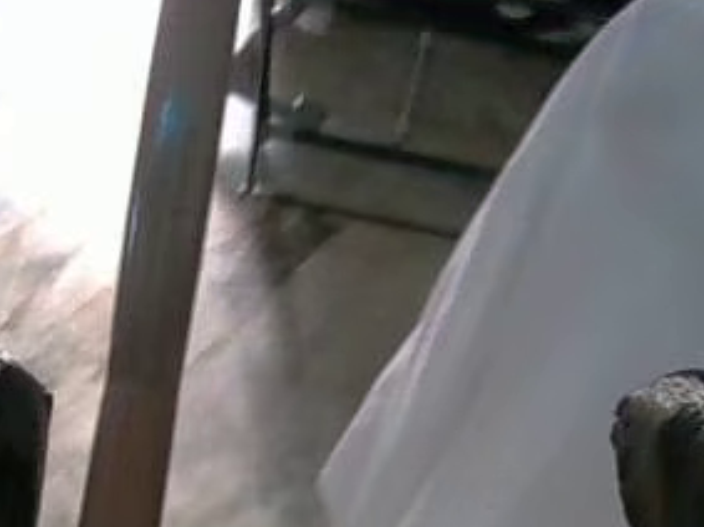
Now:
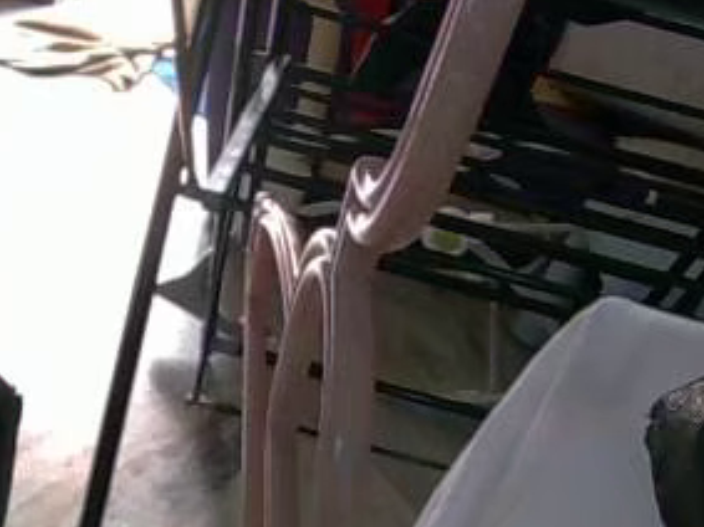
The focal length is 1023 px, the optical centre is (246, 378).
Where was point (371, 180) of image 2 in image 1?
moved
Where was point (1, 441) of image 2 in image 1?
on the gripper
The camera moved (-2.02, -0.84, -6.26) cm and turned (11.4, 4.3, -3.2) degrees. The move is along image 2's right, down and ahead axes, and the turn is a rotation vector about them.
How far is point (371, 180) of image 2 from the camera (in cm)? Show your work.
Same point in image 1: it moved, so can't triangulate
Estimated depth ≈ 12.7 cm
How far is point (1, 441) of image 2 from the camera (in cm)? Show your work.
Same point in image 1: it moves with the camera, so can't triangulate
Estimated depth ≈ 9.7 cm
